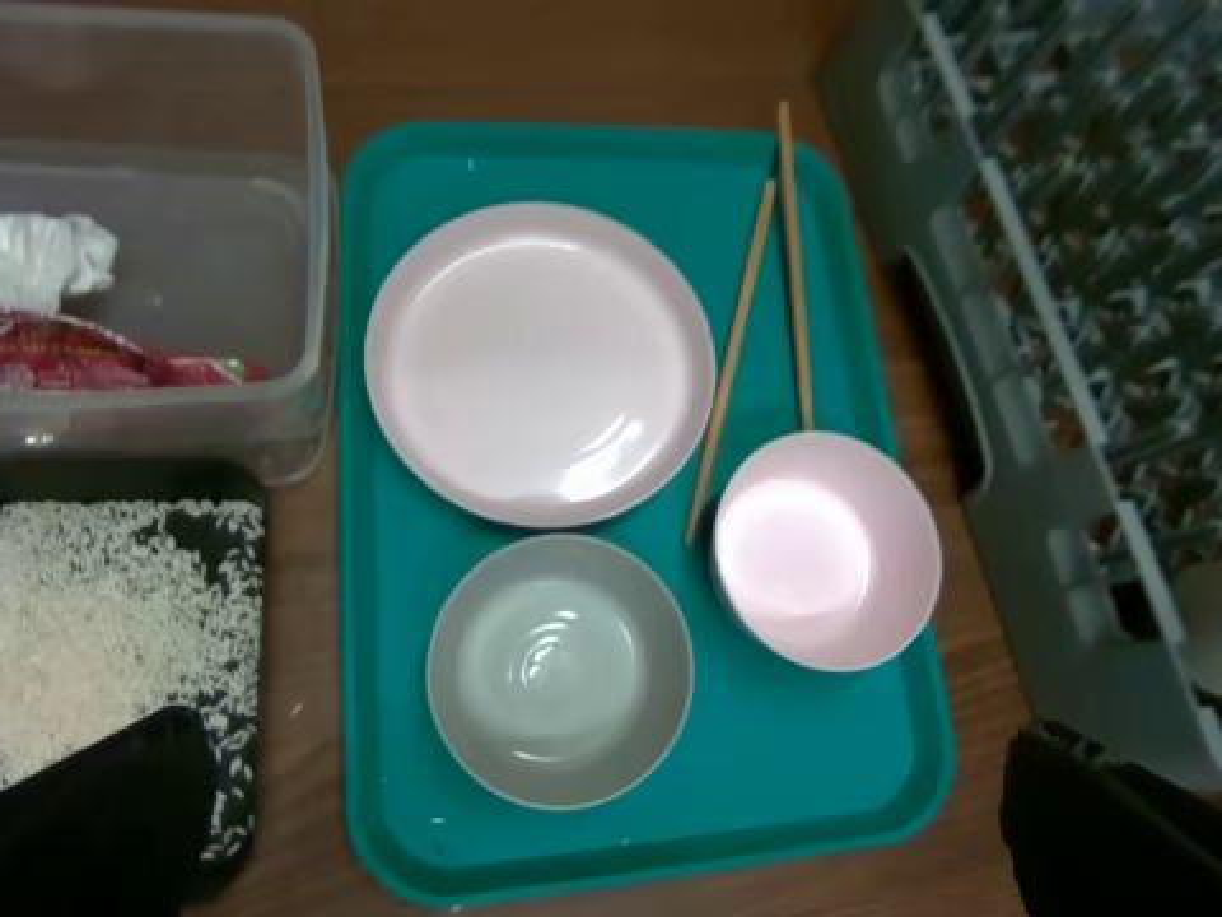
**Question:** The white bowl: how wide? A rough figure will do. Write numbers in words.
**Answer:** One hundred twenty-one millimetres.

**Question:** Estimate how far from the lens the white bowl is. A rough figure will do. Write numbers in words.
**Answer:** Four hundred twelve millimetres.

